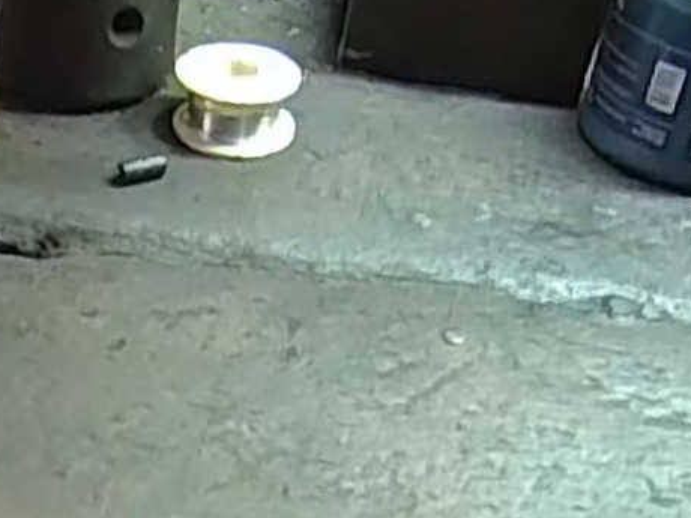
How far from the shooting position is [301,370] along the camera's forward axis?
385 millimetres

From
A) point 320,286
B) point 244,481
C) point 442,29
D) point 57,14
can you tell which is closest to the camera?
point 244,481

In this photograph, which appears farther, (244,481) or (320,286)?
(320,286)

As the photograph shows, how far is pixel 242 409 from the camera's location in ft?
1.211

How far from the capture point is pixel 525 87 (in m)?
0.554

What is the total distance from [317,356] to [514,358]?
0.069 metres

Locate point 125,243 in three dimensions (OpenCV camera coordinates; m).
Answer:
(-0.085, -0.006, 0.430)

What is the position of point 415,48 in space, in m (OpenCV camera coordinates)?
(0.034, -0.102, 0.547)

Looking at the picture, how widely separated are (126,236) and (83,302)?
44 mm

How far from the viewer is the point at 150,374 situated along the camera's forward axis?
0.376 metres

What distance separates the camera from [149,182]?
45.3 centimetres

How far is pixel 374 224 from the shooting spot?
0.455m

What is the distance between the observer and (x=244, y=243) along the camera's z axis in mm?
436

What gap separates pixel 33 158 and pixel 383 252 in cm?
15.1

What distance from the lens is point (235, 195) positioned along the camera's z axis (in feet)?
1.492

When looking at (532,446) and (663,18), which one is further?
(663,18)

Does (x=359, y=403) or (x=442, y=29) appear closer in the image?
(x=359, y=403)

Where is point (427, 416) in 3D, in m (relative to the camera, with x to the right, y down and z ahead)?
(0.026, 0.051, 0.376)

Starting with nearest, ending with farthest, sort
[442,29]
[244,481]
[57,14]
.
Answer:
1. [244,481]
2. [57,14]
3. [442,29]

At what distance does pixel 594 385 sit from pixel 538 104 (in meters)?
0.201

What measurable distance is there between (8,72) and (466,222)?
0.681 ft

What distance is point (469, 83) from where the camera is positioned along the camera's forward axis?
1.840 feet

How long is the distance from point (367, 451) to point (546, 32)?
25.7cm
